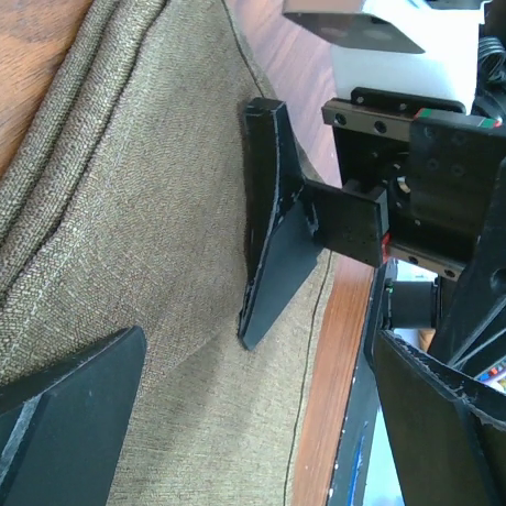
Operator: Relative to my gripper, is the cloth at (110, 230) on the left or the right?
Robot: left
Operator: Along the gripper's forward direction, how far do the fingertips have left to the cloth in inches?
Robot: 0.9
